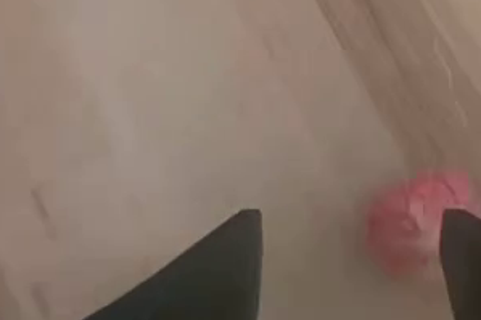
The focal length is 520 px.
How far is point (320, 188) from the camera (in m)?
0.140
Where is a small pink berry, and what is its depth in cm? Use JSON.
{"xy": [414, 222], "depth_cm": 12.2}
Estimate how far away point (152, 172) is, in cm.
13.9
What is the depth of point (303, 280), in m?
0.135
